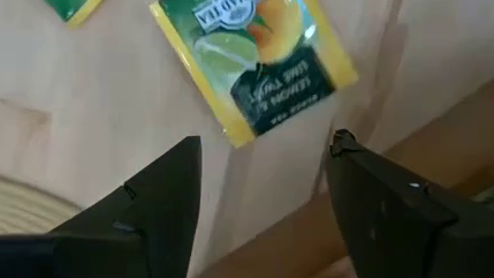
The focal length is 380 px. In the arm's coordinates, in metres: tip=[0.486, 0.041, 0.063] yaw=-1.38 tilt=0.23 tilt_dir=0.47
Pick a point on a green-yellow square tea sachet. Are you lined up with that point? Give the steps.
Green-yellow square tea sachet: pixel (243, 23)
Where the gripper would land: (266, 112)
Offset right in the image ≈ -0.010 m
Offset up in the image ≈ 0.041 m
Image right, in the arm's axes = (cos(yaw), sin(yaw)) = (cos(-1.38), sin(-1.38)) = (0.190, -0.982)
Image up, in the arm's axes = (-sin(yaw), cos(yaw)) = (0.982, 0.190)
Move = offset right × image right + offset up × image up = -0.010 × (0.190, -0.982) + 0.041 × (0.982, 0.190) = (0.038, 0.018) m
Target = tip + move = (0.486, 0.041) + (0.038, 0.018) = (0.524, 0.059) m
Distance to move = √(0.038² + 0.018²) = 0.042 m
Lined up (within 0.02 m)? 0.042 ≥ 0.02, so no
